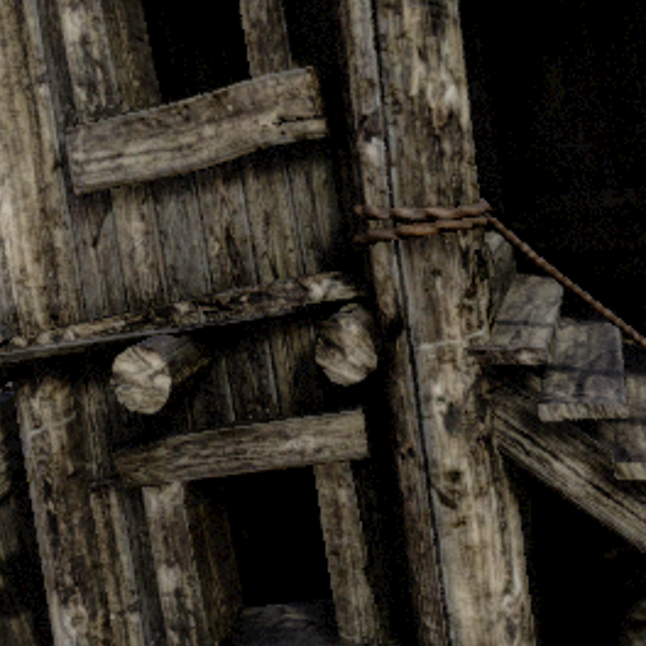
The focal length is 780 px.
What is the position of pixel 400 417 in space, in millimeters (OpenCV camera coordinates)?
(361, 416, 3532)

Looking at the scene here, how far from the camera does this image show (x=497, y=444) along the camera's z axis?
349 cm

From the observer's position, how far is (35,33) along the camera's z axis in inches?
157

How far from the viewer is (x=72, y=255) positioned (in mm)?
4151

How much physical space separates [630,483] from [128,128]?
2.83 m

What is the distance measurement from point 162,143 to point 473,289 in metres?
1.64

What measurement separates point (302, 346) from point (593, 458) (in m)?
1.46

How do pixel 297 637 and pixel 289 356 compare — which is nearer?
pixel 289 356

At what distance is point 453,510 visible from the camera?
3.50 meters

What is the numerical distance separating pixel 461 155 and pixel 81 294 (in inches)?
83.1

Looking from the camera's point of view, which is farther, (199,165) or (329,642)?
(329,642)

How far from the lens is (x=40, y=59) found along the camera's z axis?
4005 millimetres

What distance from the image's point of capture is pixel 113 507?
14.4 ft

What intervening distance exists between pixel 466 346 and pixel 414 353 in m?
0.23

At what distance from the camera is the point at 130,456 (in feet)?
13.6

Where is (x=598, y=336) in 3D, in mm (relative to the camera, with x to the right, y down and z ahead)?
(1513, 67, 4159)

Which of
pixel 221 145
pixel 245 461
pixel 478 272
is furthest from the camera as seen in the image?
pixel 245 461

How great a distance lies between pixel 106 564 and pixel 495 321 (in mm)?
2496

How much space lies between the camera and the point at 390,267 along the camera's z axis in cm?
337

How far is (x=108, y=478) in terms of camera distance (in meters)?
4.36

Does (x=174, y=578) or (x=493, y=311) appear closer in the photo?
(x=493, y=311)

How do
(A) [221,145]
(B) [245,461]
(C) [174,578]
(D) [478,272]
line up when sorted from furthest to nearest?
(C) [174,578]
(B) [245,461]
(A) [221,145]
(D) [478,272]

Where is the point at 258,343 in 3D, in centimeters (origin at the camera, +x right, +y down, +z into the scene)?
(-30, 9, 393)
